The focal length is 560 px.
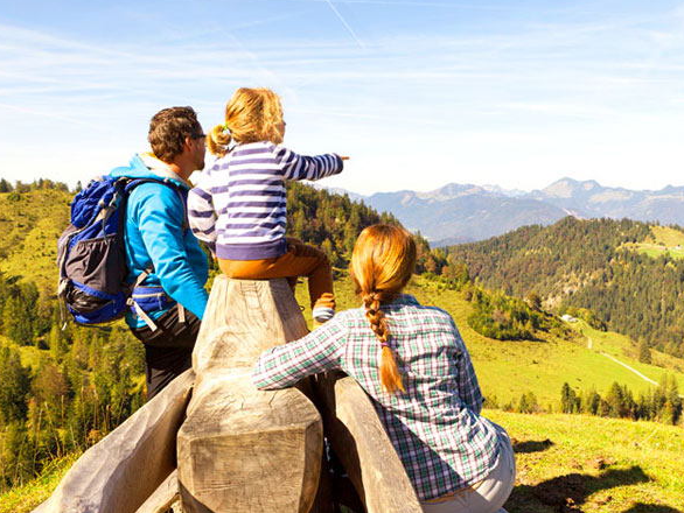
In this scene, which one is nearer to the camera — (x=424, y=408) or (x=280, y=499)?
(x=280, y=499)

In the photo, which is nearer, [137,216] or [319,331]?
[319,331]

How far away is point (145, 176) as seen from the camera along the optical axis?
12.0 ft

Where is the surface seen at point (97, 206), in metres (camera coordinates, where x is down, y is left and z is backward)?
(-0.34, 1.66, -3.69)

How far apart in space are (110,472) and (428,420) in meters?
1.66

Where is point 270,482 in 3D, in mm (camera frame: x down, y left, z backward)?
(908, 290, -2246)

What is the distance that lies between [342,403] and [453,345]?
67cm

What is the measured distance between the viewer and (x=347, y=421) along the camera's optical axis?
2701 mm

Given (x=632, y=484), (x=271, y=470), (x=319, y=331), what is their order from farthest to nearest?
(x=632, y=484)
(x=319, y=331)
(x=271, y=470)

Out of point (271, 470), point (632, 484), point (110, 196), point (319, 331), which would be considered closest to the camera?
point (271, 470)

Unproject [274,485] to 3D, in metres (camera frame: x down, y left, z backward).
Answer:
(0.92, 0.27, -2.25)

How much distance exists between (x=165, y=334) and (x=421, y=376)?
6.07ft

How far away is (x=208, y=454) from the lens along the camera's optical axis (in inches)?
85.5

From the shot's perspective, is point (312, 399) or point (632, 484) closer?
point (312, 399)

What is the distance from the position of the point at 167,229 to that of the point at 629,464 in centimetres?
642

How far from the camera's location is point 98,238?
12.1 ft

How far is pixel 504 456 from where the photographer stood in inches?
123

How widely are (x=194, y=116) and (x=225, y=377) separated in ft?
6.38

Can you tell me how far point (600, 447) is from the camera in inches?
311

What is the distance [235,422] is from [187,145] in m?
2.20

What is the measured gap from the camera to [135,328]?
3.81 metres

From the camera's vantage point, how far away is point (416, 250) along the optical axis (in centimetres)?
311

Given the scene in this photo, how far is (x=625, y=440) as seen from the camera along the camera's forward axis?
9.32 m
